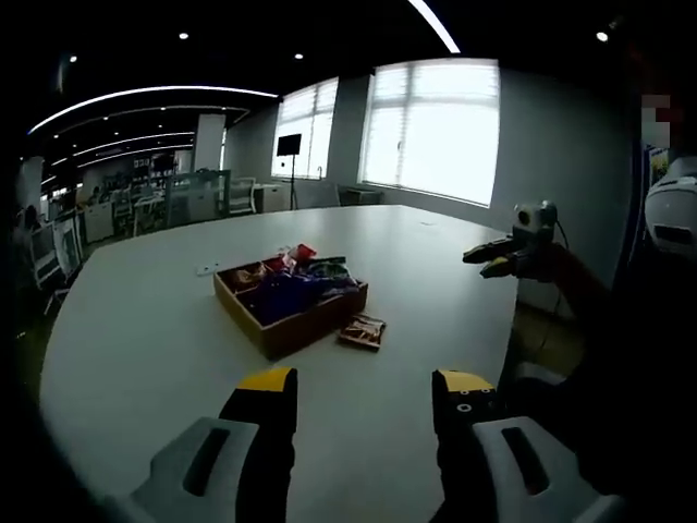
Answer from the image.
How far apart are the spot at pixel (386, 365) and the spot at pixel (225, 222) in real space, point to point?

Approximately 935 millimetres

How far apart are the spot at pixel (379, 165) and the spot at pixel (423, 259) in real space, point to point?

Approximately 2378 millimetres

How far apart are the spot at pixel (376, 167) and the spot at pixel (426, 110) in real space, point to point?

Approximately 987 millimetres

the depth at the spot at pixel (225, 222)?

Approximately 881 millimetres

